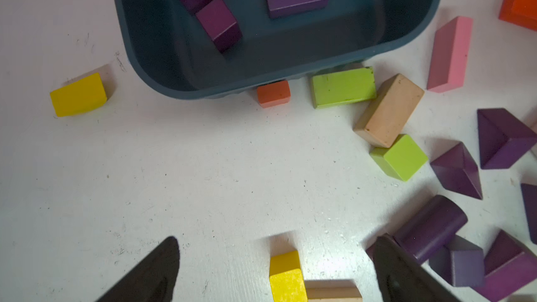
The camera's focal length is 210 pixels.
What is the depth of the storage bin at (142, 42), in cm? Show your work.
True size ≈ 23.0 cm
Opposite edges: (119, 22), (430, 22)
Size in pixels = 430 - 119 = 311 px
Distance from the camera = focal length · true size / size in pixels = 210 · 23.0 / 311 = 15.5 cm
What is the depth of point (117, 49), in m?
0.224
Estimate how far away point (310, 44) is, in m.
0.218
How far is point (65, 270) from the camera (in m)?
0.217
